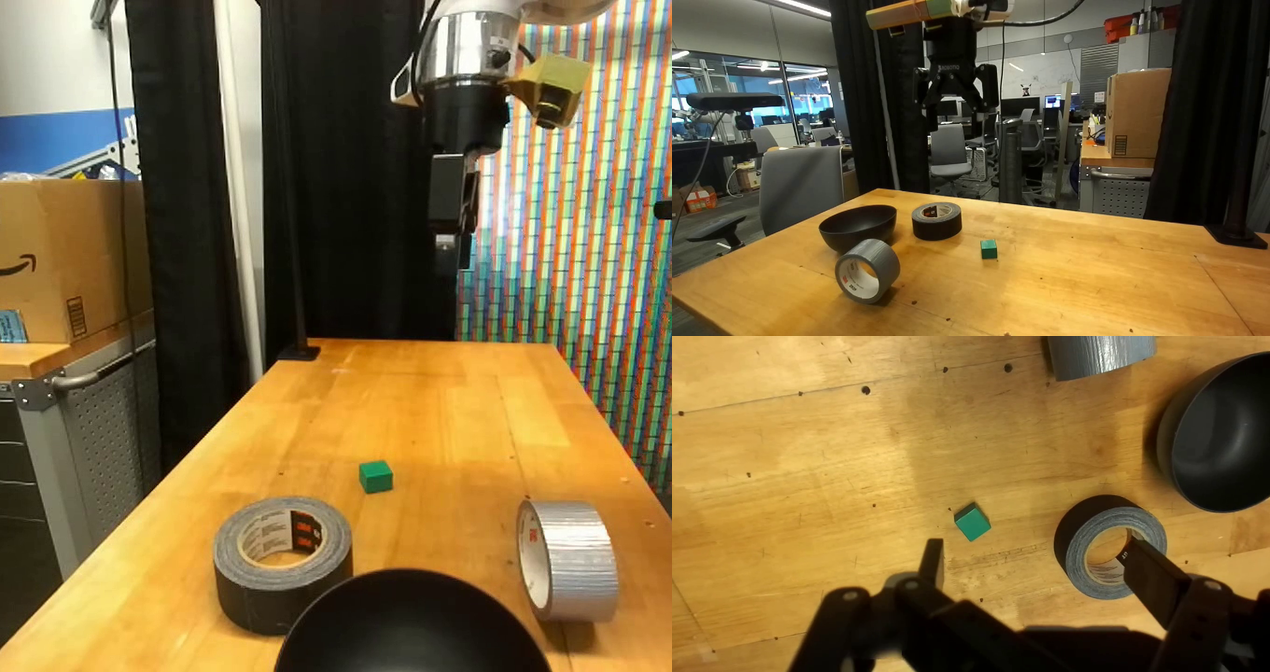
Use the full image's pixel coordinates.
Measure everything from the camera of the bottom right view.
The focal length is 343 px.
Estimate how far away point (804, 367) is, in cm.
36.2
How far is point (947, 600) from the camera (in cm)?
10.5
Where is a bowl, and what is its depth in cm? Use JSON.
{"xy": [1215, 449], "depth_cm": 43.1}
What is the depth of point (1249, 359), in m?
0.35
